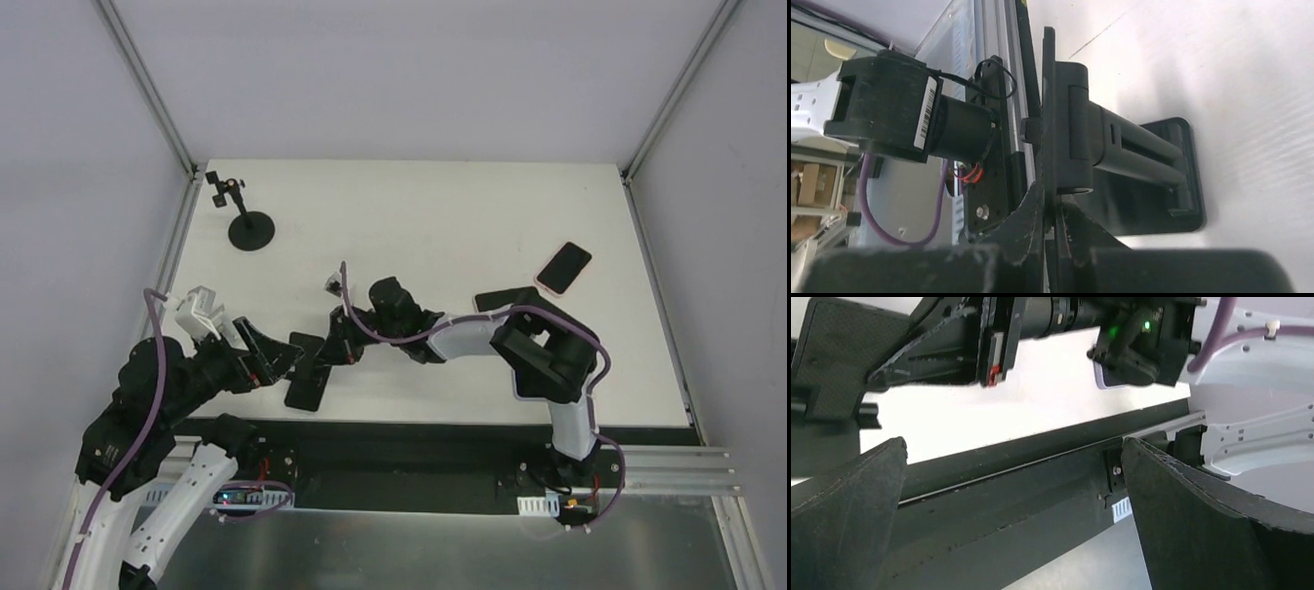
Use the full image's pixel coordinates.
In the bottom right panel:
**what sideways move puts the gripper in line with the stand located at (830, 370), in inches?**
left: 4.9 in

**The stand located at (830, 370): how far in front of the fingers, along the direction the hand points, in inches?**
3.9 in

